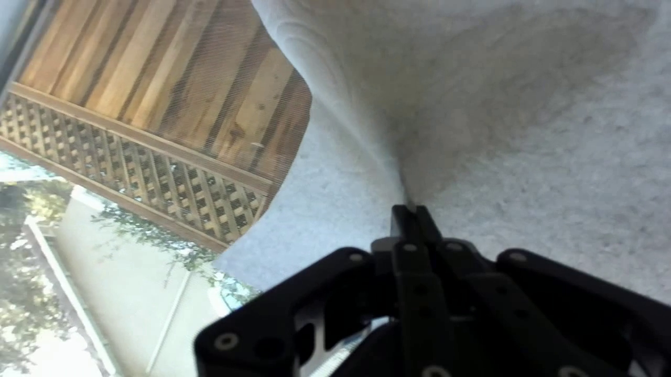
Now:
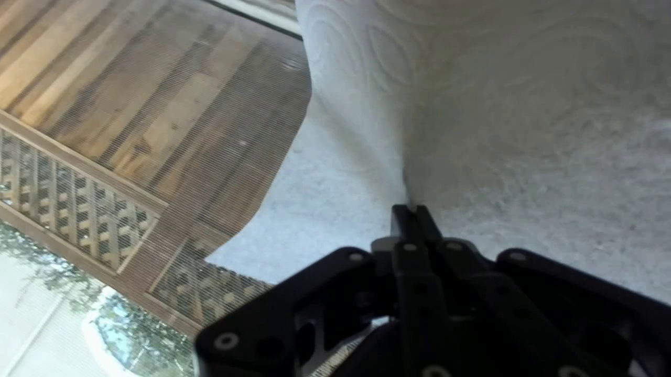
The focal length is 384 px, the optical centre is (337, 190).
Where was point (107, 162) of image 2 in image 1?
[211, 151]
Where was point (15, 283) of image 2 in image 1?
[161, 268]
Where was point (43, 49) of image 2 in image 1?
[133, 57]
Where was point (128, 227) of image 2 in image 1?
[241, 208]
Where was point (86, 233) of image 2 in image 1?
[207, 218]
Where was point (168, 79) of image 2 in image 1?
[246, 61]
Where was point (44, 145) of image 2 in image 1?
[155, 144]
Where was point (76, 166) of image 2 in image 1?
[185, 159]
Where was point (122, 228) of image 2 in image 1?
[236, 209]
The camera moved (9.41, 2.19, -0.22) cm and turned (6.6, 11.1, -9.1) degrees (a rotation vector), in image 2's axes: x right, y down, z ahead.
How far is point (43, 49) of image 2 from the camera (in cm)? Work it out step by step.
Match in image 1: (133, 57)
Lens distortion: small
With the camera's turn undone = (133, 57) rotated by (-6.6, -11.1, 9.1) degrees = (60, 52)
Disparity in x = 60 − 43 = 17 px
Pixels from centre = 60 − 337 = -277 px
Depth = (focal length × move right − pixels from centre × move ahead) / disparity = (384 × 9.41 − (-277) × (-0.22)) / 17 = (3613.44 − 60.94) / 17 = 3552.5 / 17 = 209.0 cm
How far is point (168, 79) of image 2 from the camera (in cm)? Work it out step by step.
Match in image 1: (246, 61)
Lens distortion: small
With the camera's turn undone = (246, 61) rotated by (-6.6, -11.1, 9.1) degrees = (187, 83)
Disparity in x = 187 − 168 = 19 px
Pixels from centre = 187 − 337 = -150 px
Depth = (focal length × move right − pixels from centre × move ahead) / disparity = (384 × 9.41 − (-150) × (-0.22)) / 19 = (3613.44 − 33) / 19 = 3580.44 / 19 = 188.4 cm
